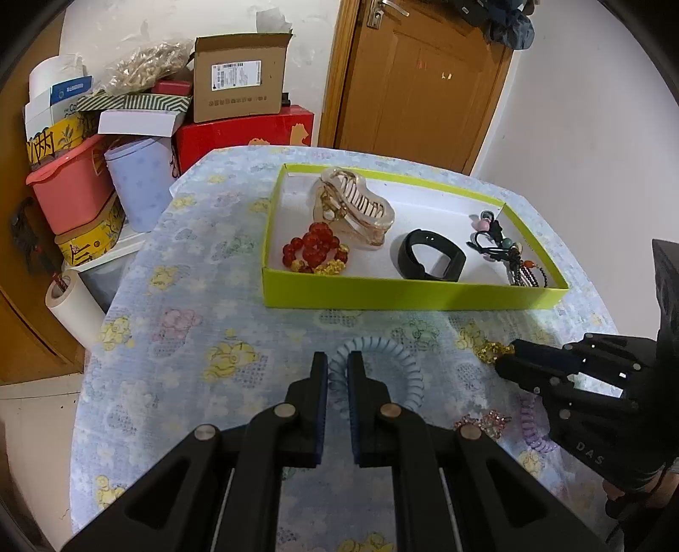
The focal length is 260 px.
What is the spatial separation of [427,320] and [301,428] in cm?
12.7

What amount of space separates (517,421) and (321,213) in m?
0.22

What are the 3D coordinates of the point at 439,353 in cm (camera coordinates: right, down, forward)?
(6.7, 4.1, 15.7)

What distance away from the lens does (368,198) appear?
0.20 metres

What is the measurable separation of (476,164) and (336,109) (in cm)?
91.4

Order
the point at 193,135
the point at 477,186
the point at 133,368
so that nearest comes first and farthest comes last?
the point at 133,368 < the point at 477,186 < the point at 193,135

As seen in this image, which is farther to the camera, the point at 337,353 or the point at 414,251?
the point at 414,251

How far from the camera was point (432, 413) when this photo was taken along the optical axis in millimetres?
130

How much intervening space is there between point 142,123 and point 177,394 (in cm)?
60.5

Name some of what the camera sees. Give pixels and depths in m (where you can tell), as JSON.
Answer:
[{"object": "lime-green tray", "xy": [382, 293], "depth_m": 0.158}, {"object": "red bead bracelet", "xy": [314, 251]}, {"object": "pale blue coil hair tie", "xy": [408, 370]}, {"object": "gold chain", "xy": [488, 350]}, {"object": "wooden door", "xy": [416, 85], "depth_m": 0.748}, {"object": "black band", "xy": [433, 255]}]

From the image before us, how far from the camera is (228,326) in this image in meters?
0.15

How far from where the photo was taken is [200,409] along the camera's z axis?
0.371 ft

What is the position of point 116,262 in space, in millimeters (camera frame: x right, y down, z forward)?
(-624, -82, 544)

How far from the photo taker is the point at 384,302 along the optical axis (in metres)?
0.17

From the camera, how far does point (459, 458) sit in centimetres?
5.7

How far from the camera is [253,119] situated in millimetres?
569

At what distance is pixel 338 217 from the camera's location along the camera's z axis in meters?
0.20

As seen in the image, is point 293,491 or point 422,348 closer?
point 293,491
